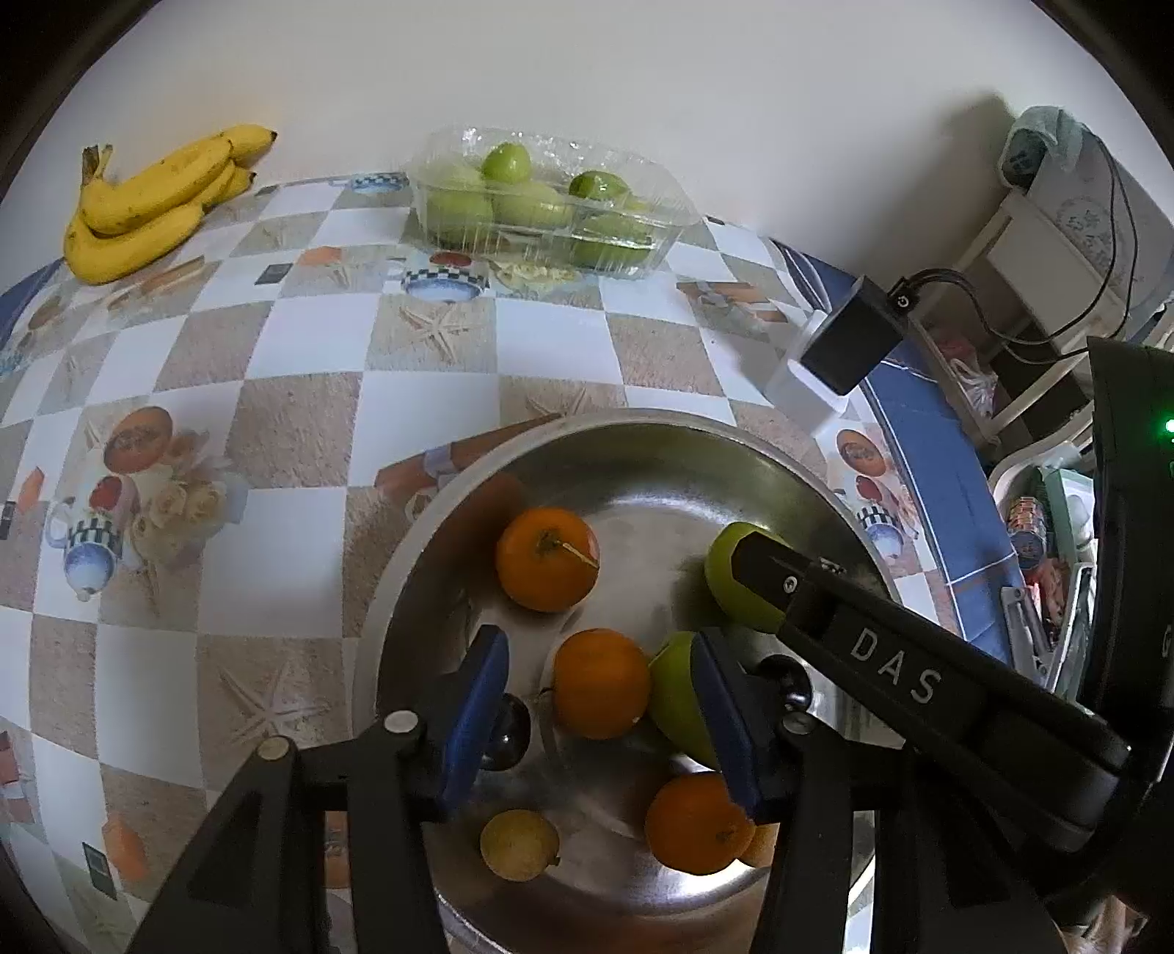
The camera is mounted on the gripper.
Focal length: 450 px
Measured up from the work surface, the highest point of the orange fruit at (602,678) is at 31 mm.
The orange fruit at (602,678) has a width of 32 mm.
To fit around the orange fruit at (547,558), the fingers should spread 35 mm.
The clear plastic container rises 54 mm from the work surface.
